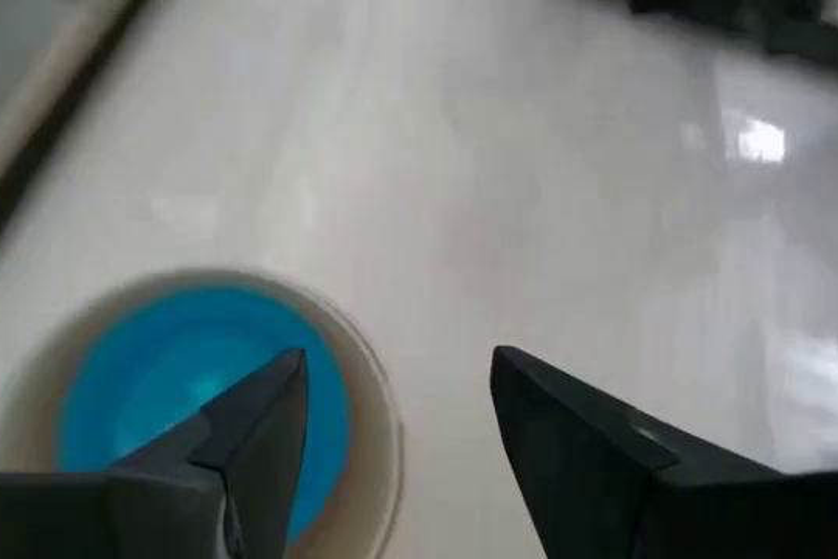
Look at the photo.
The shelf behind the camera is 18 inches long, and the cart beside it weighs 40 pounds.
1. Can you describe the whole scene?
A blue round dish sits inside a larger off-white one at the lower left, on a glossy pale surface. Two dark gripper fingers reach in from the bottom edge, and part of a blurry black object shows at the top right. The picture is somewhat blurred, with bright reflections on the right.
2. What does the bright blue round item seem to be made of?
It looks like it is made of smooth plastic.
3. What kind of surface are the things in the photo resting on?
They are resting on a pale, shiny surface that reflects light.
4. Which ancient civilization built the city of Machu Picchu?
The Inca
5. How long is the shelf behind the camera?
18 inches
6. need to line the fingers up with the bright blue bowl @ (186, 388), which way, left or right?
left
7. Along the gripper's pointing direction, how far is the fingertip plane from the bright blue bowl @ (186, 388)? (Unit: metres) Leave out the unit.
0.12
